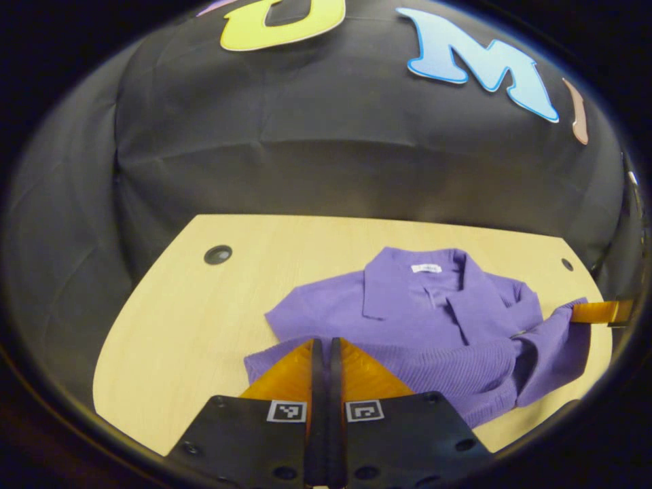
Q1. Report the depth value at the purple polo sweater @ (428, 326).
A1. From where the picture was taken, the purple polo sweater @ (428, 326) is about 23.4 centimetres away.

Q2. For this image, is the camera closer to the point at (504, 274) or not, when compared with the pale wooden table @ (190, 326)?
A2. Nope

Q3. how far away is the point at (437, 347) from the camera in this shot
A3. The camera sees the point at (437, 347) at a depth of 20.5 centimetres.

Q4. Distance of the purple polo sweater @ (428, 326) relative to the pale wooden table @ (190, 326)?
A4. The purple polo sweater @ (428, 326) lies at a distance from the pale wooden table @ (190, 326) of about 31.8 centimetres.

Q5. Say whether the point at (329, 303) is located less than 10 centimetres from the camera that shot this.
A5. Nope

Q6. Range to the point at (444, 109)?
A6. The depth of the point at (444, 109) is 29.0 centimetres.

